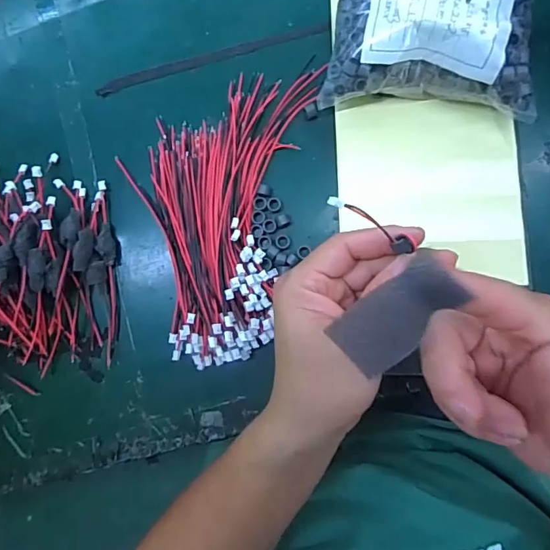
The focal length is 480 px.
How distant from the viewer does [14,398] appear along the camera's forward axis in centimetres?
35.3

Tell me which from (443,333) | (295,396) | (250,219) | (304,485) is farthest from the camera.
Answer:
(250,219)

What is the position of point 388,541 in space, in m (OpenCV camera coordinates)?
(0.073, 0.174, 0.336)

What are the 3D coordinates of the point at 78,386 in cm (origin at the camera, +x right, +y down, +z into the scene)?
(-14.5, 8.1, 35.0)

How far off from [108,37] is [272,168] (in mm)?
173

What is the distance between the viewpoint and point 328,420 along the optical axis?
254 mm

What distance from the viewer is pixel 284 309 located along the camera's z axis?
26.1 centimetres

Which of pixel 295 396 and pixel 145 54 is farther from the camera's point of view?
pixel 145 54

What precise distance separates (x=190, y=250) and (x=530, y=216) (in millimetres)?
233

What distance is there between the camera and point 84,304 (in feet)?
1.147

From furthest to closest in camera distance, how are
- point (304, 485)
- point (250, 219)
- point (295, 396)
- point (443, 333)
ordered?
point (250, 219)
point (304, 485)
point (295, 396)
point (443, 333)

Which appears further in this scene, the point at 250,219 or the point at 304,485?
the point at 250,219

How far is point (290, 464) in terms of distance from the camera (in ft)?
0.893

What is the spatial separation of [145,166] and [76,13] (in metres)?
0.142

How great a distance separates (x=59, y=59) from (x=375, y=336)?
13.02 inches

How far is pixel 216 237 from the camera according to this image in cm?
33.4

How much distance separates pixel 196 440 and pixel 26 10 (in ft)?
1.195

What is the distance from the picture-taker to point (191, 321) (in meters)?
0.333

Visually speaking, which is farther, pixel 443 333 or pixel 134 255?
pixel 134 255

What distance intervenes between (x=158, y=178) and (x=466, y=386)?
0.811 ft

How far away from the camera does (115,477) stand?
1123 mm

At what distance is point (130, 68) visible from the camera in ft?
1.173

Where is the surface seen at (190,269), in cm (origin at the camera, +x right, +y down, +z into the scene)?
(-6.1, -0.5, 33.6)
